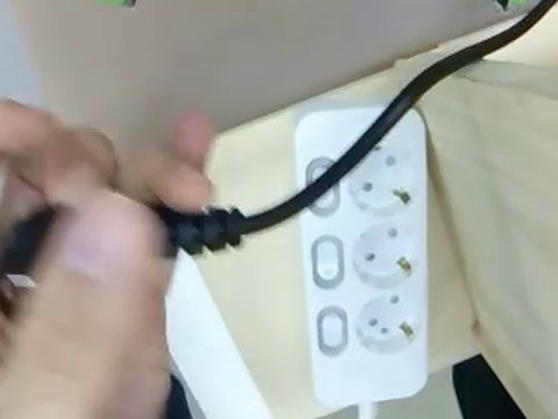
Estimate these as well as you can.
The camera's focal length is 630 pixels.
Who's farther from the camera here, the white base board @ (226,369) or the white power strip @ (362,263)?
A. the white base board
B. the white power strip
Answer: A.
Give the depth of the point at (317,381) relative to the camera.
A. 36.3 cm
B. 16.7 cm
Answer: A.
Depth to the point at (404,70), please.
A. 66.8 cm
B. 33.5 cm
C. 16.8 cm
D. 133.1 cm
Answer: B.
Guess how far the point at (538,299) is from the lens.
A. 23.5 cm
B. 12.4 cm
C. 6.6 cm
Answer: A.
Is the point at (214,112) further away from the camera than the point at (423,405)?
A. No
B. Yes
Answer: A.
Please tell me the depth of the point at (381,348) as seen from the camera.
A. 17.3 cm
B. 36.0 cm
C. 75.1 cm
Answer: B.
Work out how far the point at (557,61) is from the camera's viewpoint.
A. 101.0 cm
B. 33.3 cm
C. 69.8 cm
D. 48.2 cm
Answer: B.
